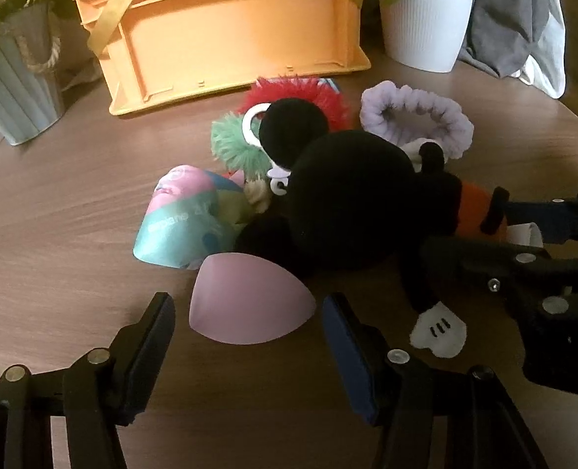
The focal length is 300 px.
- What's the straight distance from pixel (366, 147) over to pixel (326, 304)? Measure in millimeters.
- 67 mm
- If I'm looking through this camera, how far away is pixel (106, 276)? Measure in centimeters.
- 14.7 cm
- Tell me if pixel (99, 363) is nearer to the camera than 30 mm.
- no
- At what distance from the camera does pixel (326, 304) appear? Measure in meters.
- 0.113 m
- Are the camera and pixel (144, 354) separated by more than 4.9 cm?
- yes
